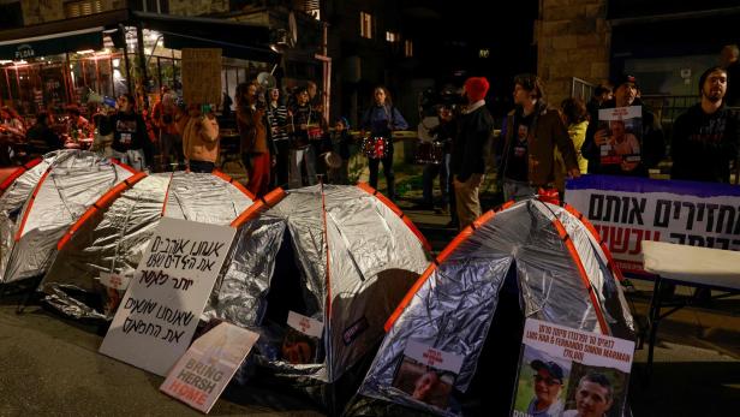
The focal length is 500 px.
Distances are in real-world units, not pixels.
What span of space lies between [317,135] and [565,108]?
12.4ft

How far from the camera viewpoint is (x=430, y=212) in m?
8.02

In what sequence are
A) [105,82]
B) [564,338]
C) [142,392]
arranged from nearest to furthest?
[564,338]
[142,392]
[105,82]

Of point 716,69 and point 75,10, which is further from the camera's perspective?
point 75,10

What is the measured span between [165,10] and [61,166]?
14325mm

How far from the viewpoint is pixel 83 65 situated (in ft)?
44.1

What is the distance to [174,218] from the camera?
13.8 feet

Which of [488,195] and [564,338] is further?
[488,195]

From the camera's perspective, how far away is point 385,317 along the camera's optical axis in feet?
11.7

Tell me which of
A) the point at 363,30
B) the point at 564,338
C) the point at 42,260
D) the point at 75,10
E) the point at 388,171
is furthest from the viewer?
the point at 363,30

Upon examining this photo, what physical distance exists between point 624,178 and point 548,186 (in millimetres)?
765

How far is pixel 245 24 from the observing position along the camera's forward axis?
10289 mm

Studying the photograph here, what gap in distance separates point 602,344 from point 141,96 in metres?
9.49

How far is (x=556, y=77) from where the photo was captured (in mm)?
9523

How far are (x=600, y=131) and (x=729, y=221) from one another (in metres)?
1.27

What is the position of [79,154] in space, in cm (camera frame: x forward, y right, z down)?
(539, -313, -58)

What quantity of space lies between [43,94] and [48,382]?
556 inches

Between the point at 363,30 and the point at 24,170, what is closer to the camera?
the point at 24,170

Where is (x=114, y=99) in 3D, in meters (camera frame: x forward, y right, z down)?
(12.76, -6.53, -2.80)

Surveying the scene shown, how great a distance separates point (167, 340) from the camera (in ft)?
11.9

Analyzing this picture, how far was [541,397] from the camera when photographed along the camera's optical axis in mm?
2643

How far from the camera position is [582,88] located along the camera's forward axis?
8695 millimetres

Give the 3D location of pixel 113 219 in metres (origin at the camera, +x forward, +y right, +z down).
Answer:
(4.60, -2.36, 0.10)
